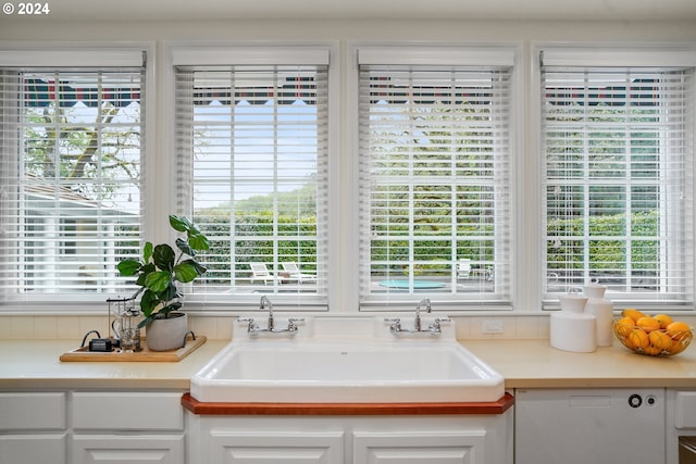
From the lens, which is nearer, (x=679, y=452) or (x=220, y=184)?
(x=679, y=452)

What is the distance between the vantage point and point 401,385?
4.60 feet

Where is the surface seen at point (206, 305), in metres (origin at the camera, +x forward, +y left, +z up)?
(2.05, 0.77, -0.40)

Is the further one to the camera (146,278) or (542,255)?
(542,255)

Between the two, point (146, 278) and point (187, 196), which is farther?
point (187, 196)

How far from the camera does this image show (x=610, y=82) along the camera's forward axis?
6.77 feet

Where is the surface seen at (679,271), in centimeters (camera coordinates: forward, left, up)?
(208, -184, -22)

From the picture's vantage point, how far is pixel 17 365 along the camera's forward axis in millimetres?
1618

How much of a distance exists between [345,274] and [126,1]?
5.85 ft

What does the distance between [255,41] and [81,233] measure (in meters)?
1.42

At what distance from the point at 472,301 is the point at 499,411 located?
758 mm

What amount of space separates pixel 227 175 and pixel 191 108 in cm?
42

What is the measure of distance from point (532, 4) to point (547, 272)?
55.0 inches

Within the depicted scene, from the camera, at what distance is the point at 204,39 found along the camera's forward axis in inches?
79.7

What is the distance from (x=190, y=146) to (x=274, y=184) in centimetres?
51

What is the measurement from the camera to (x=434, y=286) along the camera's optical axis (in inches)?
81.7

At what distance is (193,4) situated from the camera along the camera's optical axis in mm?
1915

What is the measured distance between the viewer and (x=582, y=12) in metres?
1.97

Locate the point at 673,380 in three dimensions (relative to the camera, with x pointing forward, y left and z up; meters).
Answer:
(1.47, -1.28, -0.58)

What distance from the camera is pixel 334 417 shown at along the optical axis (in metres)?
1.40

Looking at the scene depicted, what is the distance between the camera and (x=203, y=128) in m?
2.07
